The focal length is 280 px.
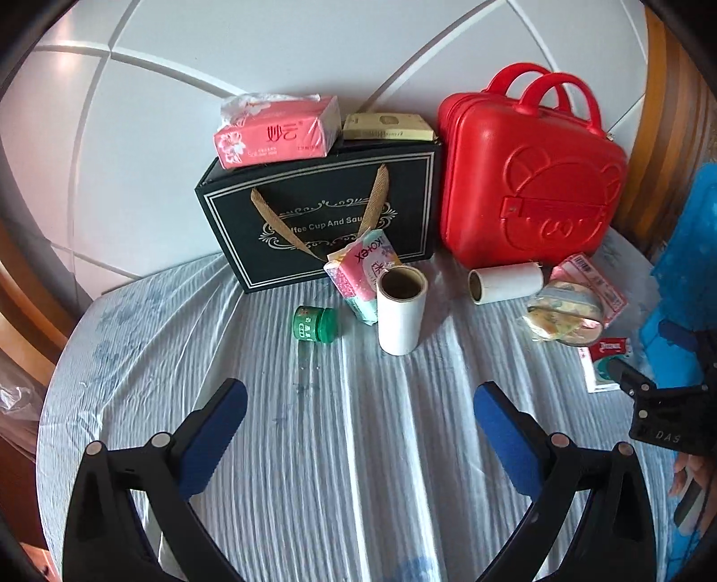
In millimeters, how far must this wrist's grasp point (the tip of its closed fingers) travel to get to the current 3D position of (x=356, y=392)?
165

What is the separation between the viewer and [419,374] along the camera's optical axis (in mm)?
291

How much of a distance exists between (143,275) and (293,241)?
0.408 m

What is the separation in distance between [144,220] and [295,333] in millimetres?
370

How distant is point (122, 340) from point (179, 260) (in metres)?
0.193

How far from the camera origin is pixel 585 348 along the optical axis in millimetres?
265

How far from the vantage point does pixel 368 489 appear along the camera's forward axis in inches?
8.63

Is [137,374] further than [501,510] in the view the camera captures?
Yes

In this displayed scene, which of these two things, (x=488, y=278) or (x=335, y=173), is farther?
(x=488, y=278)

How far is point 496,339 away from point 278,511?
314 mm

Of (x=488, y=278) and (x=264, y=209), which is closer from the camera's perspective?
(x=264, y=209)

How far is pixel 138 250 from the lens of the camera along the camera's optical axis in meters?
0.409

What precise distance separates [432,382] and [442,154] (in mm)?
264

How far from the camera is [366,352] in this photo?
31.3 cm

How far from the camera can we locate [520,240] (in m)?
0.305

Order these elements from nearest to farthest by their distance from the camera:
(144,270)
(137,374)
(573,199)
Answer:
(573,199)
(137,374)
(144,270)

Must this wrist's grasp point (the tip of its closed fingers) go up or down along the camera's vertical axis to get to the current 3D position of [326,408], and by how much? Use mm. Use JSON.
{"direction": "down", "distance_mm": 77}

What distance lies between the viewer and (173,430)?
10.16 inches

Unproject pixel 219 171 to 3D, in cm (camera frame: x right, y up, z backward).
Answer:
(-15.9, 15.1, -26.1)

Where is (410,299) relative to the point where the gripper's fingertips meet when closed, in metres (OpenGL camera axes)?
(0.045, 0.038, -0.101)

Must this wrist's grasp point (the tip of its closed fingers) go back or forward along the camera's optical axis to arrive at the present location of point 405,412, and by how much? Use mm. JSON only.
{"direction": "forward", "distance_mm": 135}

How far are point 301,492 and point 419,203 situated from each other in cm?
35.0

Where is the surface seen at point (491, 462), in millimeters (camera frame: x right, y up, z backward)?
(135, -161, -220)

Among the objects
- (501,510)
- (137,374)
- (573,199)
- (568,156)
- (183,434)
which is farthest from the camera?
(137,374)

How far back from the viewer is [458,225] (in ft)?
1.039

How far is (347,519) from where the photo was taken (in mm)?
201

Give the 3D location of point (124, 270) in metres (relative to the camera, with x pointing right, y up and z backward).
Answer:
(-0.501, 0.070, -0.429)
